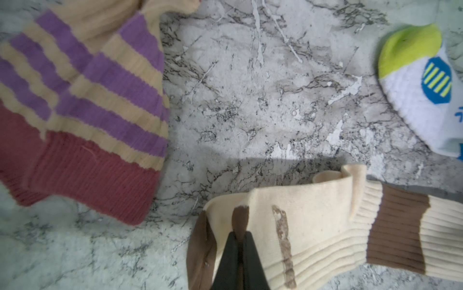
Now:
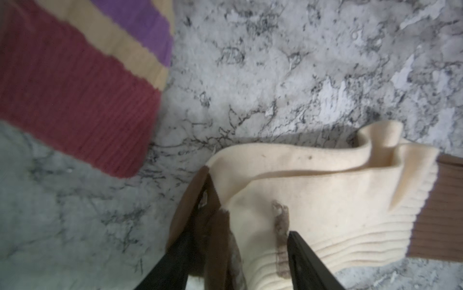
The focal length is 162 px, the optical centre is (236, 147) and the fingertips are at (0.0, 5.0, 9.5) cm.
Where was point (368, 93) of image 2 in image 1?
[309, 150]
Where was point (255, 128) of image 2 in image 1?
[225, 182]
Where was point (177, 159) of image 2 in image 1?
[171, 208]
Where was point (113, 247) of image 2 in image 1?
[125, 273]
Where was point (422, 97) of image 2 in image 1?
[353, 148]
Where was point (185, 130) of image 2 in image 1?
[177, 187]
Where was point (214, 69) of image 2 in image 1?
[195, 146]
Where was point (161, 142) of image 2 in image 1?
[160, 197]
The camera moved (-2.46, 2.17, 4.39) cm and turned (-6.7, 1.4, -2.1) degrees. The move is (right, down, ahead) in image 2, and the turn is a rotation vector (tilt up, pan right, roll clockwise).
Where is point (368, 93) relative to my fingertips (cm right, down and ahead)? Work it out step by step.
In image 1: (309, 150)
Lens distortion: small
Without the rotation = (309, 150) rotated by (6.7, -1.4, 2.1) degrees = (305, 134)
Parallax in x = 305 - 368 = -63 px
Pixels from centre = 305 - 236 = 69 px
Depth = (focal length * move right - pixels from centre * move ahead) / parallax = (162 * (-2.46) - 69 * 4.39) / (-63) = (-398.52 - 302.91) / (-63) = -701.43 / (-63) = 11.1 cm
Right of the camera: about 9.0 cm
Down from the camera: about -3.5 cm
Offset = (right, down, depth) - fingertips = (9.0, -3.5, 11.1) - (0.0, 5.0, 9.5) = (9.0, -8.5, 1.6) cm
Between the fingers? no
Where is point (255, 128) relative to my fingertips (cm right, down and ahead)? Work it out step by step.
In image 1: (225, 182)
Lens distortion: small
Without the rotation = (225, 182) rotated by (6.7, -1.4, 2.1) degrees = (220, 162)
Parallax in x = 220 - 255 = -35 px
Pixels from centre = 220 - 236 = -16 px
Depth = (focal length * move right - pixels from centre * move ahead) / parallax = (162 * (-2.46) - (-16) * 4.39) / (-35) = (-398.52 - (-70.24)) / (-35) = -328.28 / (-35) = 9.4 cm
Right of the camera = (x - centre x) * depth / focal length = (255 - 236) * 9.4 / 162 = 1.1 cm
Down from the camera = (y - centre y) * depth / focal length = (128 - 147) * 9.4 / 162 = -1.1 cm
Offset = (right, down, depth) - fingertips = (1.1, -1.1, 9.4) - (0.0, 5.0, 9.5) = (1.1, -6.1, -0.1) cm
Between the fingers? no
